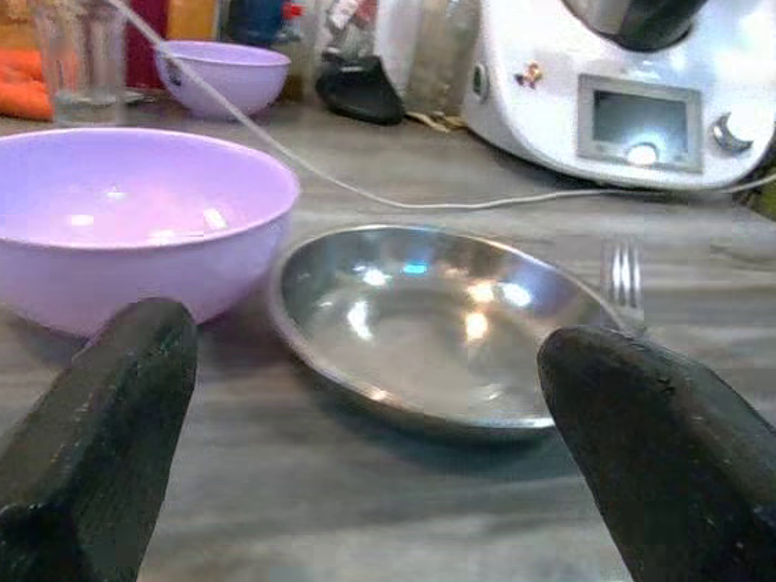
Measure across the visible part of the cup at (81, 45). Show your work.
Real size ≈ 6.3 cm
Endpoints: (42, 54), (124, 37)
Size in the image = sqrt((124 - 42)^2 + (54 - 37)^2) = 84 px
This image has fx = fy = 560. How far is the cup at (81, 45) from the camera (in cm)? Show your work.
Depth = focal length * real size / size in the image = 560 * 6.3 / 84 = 42.0 cm
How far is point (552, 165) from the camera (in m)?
0.507
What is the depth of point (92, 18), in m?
0.413
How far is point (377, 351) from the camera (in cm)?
25.2
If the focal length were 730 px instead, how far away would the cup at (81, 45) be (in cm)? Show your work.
Depth = focal length * real size / size in the image = 730 * 6.3 / 84 = 54.8 cm
